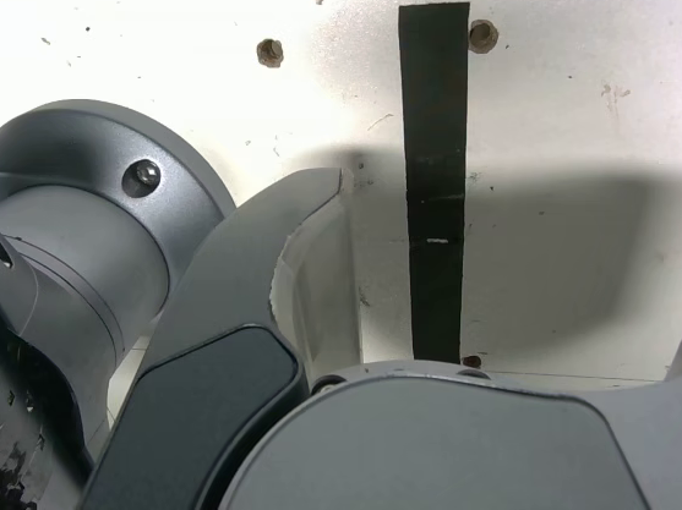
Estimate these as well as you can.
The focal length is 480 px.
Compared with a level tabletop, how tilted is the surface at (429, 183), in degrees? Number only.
0

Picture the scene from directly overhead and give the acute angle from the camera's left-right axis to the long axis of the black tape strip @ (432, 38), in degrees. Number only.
84

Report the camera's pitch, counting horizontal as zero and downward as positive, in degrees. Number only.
53

